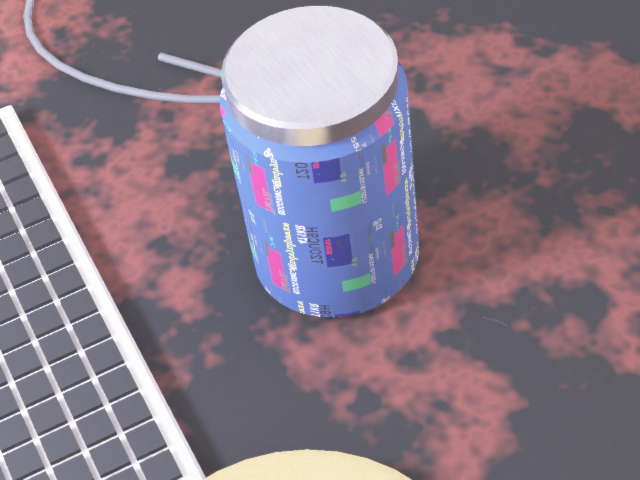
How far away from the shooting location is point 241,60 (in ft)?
2.117

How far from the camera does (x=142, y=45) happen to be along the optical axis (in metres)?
0.877

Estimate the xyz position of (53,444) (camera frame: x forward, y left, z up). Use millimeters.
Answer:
(673, 130, -100)

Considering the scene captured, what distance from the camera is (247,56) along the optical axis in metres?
0.647

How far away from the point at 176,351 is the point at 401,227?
0.446 feet

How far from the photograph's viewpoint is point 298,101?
2.048 feet

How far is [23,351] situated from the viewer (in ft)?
2.331

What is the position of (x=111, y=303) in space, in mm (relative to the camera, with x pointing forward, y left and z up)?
(729, 110, -34)

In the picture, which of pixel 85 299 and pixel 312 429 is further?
pixel 85 299

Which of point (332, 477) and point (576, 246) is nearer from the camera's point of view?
point (332, 477)

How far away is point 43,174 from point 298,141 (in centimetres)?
22.8

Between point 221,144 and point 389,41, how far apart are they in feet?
0.646

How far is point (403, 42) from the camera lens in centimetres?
85.5

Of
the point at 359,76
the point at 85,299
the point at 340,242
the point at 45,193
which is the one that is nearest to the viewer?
the point at 359,76

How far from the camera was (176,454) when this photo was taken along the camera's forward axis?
665mm

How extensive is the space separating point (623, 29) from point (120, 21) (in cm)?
31.9

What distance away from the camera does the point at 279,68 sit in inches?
25.17
